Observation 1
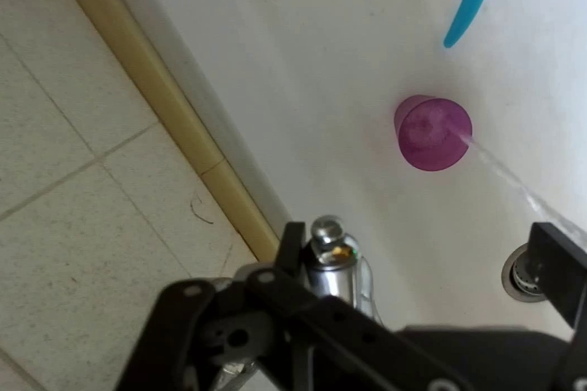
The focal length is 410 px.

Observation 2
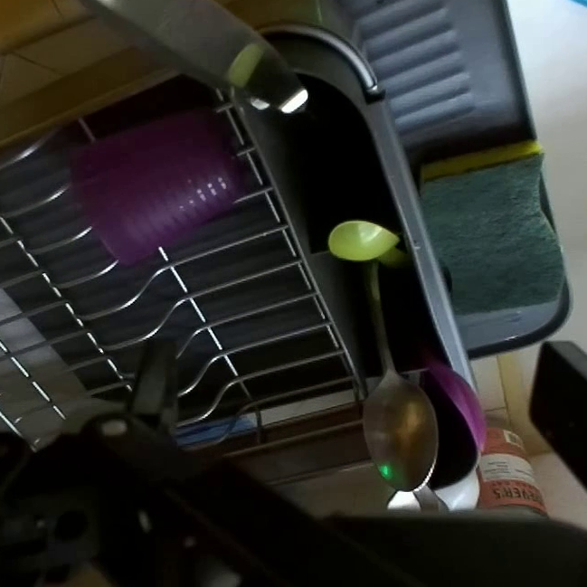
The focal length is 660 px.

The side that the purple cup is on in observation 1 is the right.
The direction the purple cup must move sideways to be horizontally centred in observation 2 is right.
